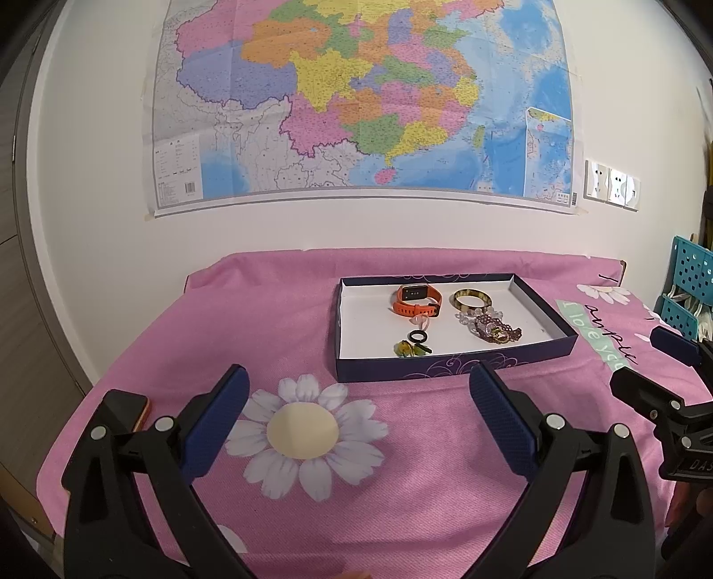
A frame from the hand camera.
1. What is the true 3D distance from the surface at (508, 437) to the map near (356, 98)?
19.5 inches
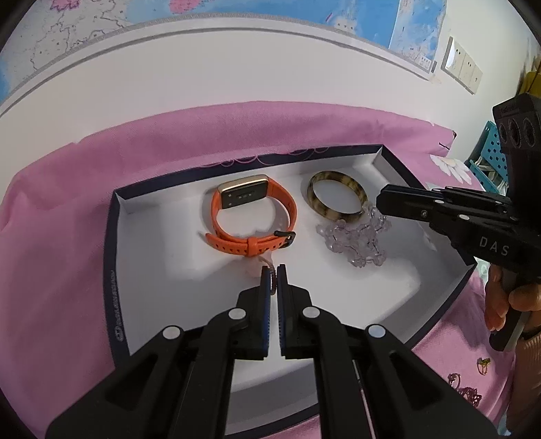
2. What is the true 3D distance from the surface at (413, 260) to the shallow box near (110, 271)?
9.9 inches
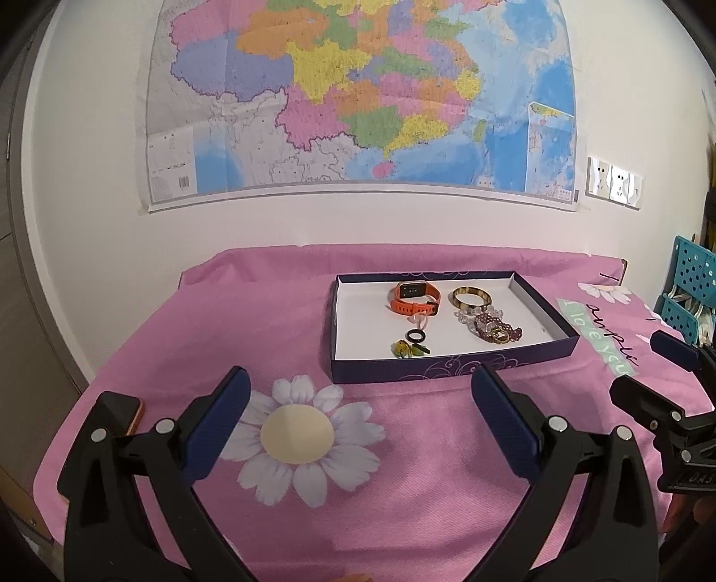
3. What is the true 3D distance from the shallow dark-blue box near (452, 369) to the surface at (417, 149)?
14.0 inches
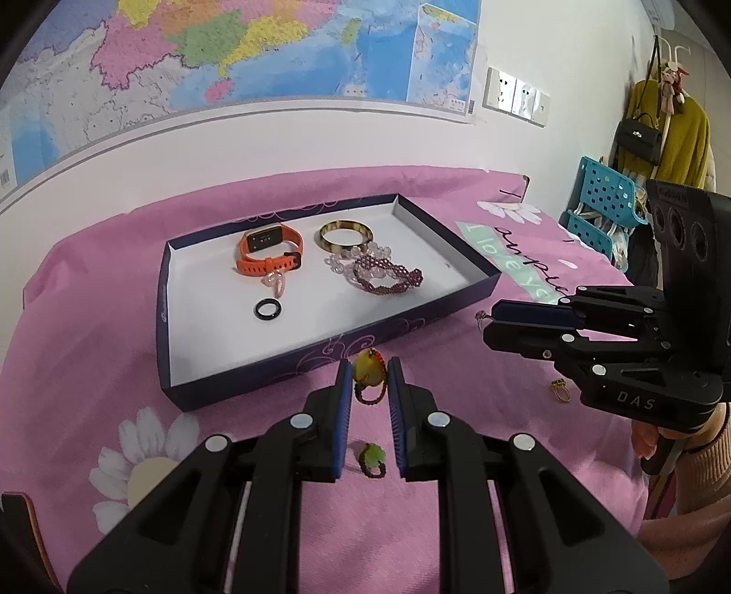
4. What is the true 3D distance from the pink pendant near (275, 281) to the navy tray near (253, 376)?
4.2 inches
